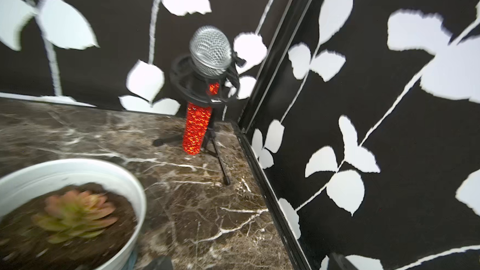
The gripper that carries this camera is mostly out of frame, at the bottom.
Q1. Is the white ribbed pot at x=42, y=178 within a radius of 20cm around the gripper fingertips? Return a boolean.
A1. False

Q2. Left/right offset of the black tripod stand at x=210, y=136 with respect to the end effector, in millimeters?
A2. 85mm left

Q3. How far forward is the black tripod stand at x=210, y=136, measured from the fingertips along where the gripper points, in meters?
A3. Around 0.325m

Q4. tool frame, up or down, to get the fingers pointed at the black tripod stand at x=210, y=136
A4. Down

